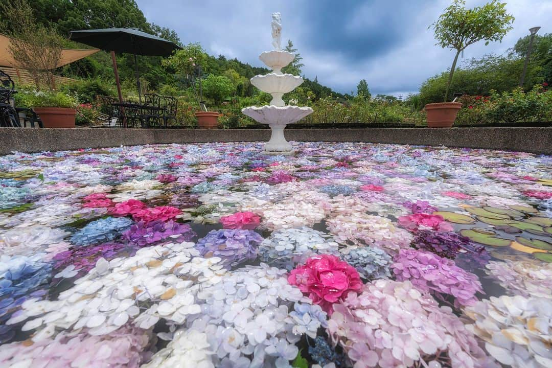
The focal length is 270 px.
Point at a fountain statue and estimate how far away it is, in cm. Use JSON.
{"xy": [277, 91], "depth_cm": 358.3}
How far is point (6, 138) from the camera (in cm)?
311.7
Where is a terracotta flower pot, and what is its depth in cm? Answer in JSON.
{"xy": [56, 117], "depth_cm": 371.5}
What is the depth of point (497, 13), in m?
3.70
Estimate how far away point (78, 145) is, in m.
3.84
